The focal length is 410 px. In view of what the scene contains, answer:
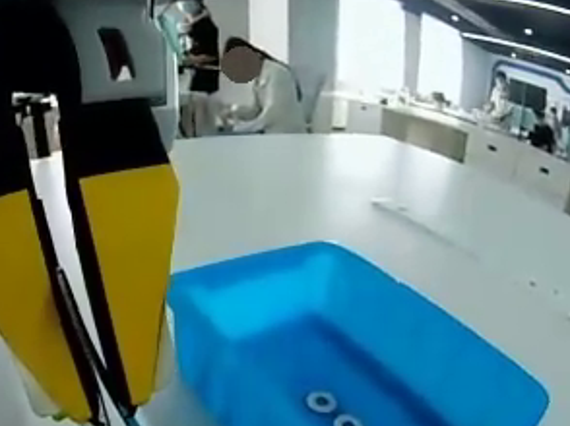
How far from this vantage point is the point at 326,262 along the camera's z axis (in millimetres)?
258

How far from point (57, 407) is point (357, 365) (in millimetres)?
197

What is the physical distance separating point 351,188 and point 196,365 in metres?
0.453

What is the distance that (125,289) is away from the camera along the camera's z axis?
0.070m

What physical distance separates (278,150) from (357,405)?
644 millimetres

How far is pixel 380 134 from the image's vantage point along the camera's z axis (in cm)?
312.4

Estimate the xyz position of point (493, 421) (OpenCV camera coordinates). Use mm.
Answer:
(112, 91, 168)

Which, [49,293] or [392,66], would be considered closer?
[49,293]

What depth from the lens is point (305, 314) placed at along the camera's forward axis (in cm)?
26.0

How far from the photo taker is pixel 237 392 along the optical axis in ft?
0.500

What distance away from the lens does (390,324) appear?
225 mm

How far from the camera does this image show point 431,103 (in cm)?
489.0

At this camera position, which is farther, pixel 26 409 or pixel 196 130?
pixel 196 130

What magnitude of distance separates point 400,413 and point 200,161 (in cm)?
52.8

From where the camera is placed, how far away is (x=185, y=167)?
1.993 ft

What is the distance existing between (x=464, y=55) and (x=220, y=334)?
653.0 cm

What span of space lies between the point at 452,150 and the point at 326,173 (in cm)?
265.4

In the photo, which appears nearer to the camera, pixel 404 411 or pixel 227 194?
pixel 404 411

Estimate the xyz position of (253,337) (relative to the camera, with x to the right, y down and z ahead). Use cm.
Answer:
(-1.8, 7.4, 23.5)

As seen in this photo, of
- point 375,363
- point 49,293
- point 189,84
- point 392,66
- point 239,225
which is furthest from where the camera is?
point 392,66

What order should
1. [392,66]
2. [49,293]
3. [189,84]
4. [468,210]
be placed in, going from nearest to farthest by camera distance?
[49,293] → [468,210] → [189,84] → [392,66]

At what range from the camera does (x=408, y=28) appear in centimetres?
514.6

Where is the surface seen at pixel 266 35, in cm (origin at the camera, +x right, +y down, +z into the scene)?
(-8.1, -190.3, 412.5)
